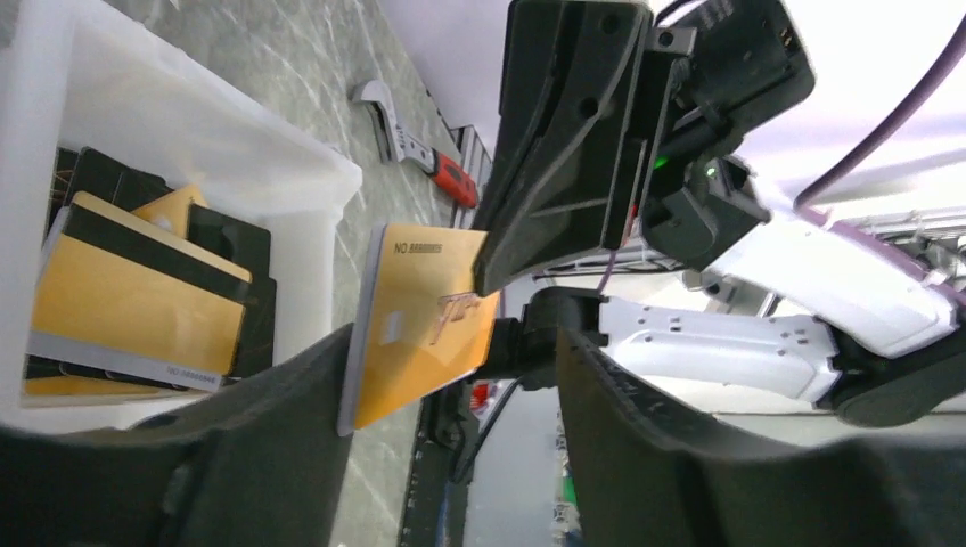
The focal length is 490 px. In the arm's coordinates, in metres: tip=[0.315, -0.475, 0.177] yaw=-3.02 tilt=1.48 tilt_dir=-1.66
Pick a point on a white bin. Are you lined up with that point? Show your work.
White bin: pixel (108, 91)
Going straight down, the gripper lands at: (429, 338)
Gap right in the image ≈ -0.070 m
Gap up in the image ≈ 0.072 m
Image right, in the arm's axes = (cos(yaw), sin(yaw)) = (cos(-3.02), sin(-3.02)) = (-0.993, -0.121)
Image up, in the arm's axes = (-sin(yaw), cos(yaw)) = (0.121, -0.993)
Move = gap right · image right + gap up · image up = -0.070 · (-0.993, -0.121) + 0.072 · (0.121, -0.993) = (0.078, -0.063) m
Goal = tip + move = (0.315, -0.475) + (0.078, -0.063) = (0.393, -0.538) m
Length of the move = √(0.078² + (-0.063)²) = 0.100 m
Lined up (within 0.02 m)? 0.100 ≥ 0.02, so no
